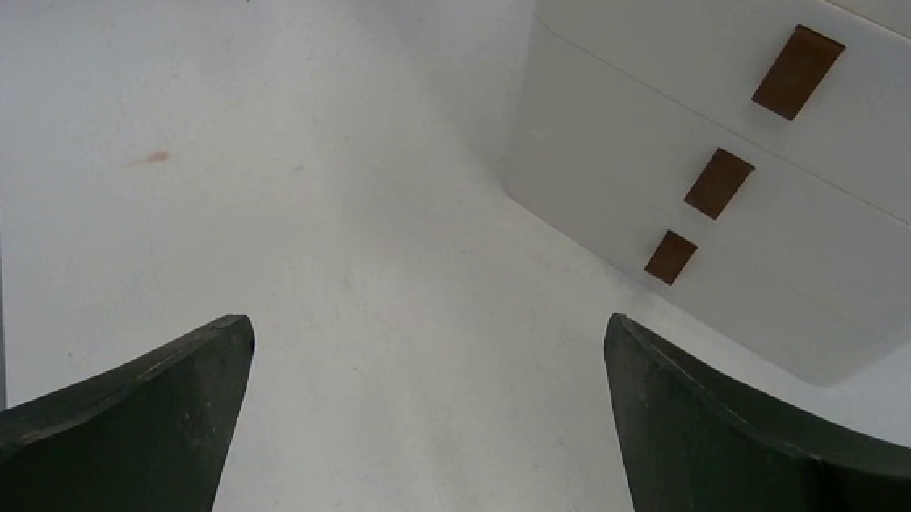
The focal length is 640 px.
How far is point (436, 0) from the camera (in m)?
0.575
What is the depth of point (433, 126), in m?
0.495
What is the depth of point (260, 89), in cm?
50.5
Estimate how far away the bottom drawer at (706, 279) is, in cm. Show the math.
True span ~ 24.8 cm
Endpoints: (509, 163), (859, 369)
Apparent span = sqrt((859 - 509)**2 + (369 - 163)**2) = 406 px
Distance = focal length * true span / apparent span = 640 * 24.8 / 406 = 39.1 cm
